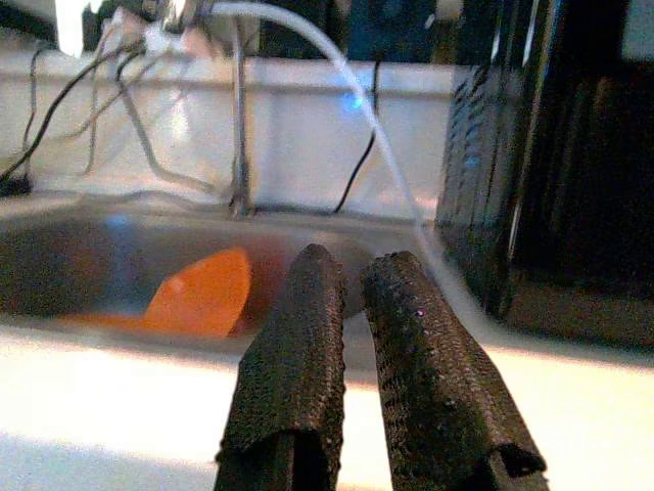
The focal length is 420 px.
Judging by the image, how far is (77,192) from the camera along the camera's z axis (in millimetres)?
703

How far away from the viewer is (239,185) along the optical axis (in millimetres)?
610

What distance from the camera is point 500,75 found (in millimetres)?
299

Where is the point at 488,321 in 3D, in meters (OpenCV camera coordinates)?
(0.114, 0.057, 0.289)

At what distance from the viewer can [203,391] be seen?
19.6cm

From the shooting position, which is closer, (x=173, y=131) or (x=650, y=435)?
(x=650, y=435)

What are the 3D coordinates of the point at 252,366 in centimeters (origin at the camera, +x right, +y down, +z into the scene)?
(-1.2, 2.0, 6.6)

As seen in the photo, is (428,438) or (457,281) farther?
(457,281)

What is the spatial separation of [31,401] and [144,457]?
0.068 metres

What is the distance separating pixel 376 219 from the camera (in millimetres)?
638

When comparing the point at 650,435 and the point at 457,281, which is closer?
the point at 650,435

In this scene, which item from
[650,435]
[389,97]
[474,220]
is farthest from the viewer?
[389,97]

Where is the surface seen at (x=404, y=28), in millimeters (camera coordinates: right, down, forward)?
(114, -316, 606)

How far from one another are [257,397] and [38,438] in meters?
0.154

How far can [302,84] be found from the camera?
1.978 feet

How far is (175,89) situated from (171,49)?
0.209 feet

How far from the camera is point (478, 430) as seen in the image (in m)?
0.055

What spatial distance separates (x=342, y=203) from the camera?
25.39 inches

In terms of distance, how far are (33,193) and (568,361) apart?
0.809 meters

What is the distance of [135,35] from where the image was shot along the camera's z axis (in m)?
0.619

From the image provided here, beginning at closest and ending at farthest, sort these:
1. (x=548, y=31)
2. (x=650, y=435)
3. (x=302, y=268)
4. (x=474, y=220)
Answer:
(x=302, y=268)
(x=650, y=435)
(x=548, y=31)
(x=474, y=220)

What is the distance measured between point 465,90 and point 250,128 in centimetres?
34.4

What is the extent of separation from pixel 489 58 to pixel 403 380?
333 mm
